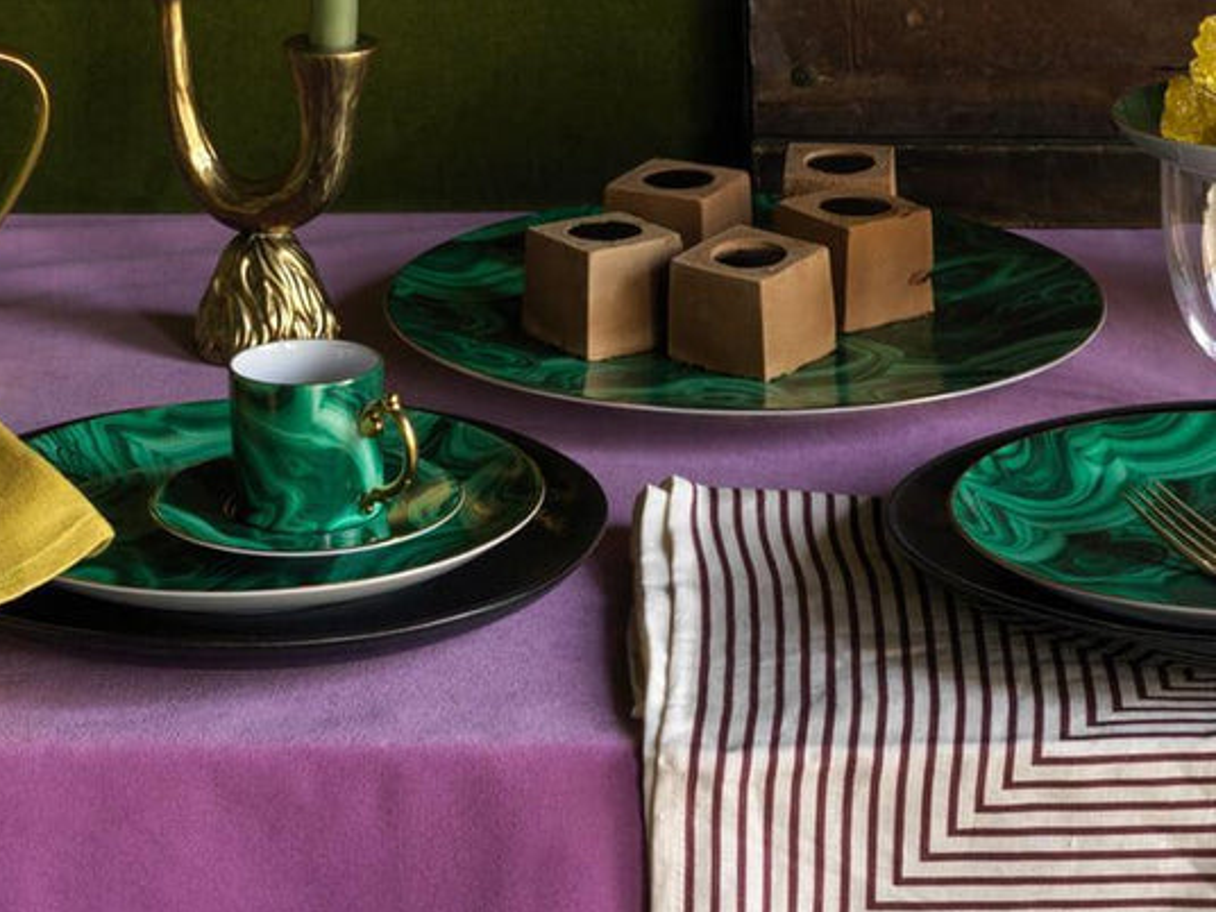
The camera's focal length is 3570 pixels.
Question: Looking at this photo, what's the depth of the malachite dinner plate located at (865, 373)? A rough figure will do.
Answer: Roughly 152 centimeters

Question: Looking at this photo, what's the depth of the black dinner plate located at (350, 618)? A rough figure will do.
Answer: Roughly 130 centimeters

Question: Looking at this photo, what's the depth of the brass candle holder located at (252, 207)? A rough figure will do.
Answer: Roughly 160 centimeters

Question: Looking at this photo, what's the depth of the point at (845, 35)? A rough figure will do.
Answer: Roughly 183 centimeters

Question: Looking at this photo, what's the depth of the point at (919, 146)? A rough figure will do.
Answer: Roughly 183 centimeters

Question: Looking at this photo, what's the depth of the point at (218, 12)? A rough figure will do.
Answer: Roughly 189 centimeters

